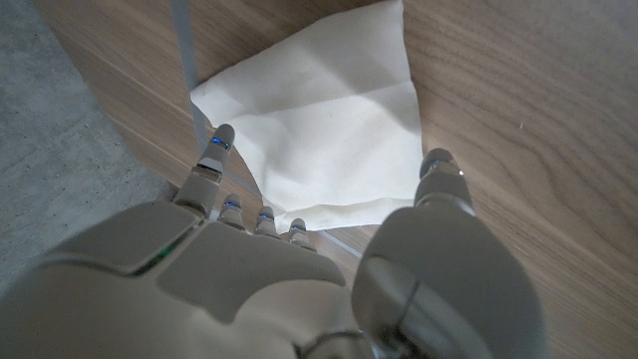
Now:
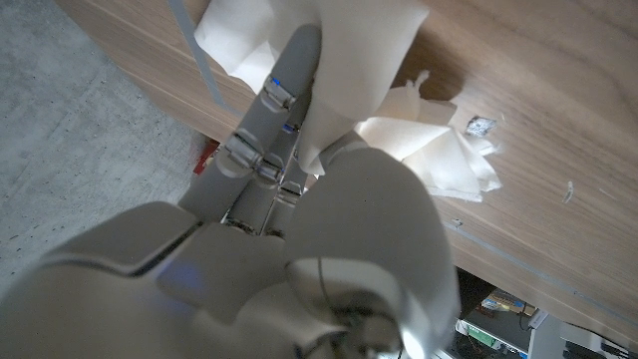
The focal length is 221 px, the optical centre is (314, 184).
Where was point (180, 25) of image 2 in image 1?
[188, 88]
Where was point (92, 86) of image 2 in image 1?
[73, 128]
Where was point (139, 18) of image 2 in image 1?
[150, 79]
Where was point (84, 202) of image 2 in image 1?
[12, 249]
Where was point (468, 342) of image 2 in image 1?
out of view
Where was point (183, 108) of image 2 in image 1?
[163, 158]
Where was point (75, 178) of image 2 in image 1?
[14, 218]
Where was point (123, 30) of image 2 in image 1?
[129, 86]
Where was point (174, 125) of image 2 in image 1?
[146, 175]
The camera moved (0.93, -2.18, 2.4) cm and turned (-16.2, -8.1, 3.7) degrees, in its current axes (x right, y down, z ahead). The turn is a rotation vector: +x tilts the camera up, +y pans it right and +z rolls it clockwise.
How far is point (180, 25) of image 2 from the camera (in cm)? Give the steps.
Match in image 1: (188, 88)
Lens distortion: small, but non-square pixels can throw off triangulation
Depth ≈ 21.1 cm
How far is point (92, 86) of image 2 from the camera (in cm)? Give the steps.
Match in image 1: (73, 128)
Lens distortion: small, but non-square pixels can throw off triangulation
Depth ≈ 38.7 cm
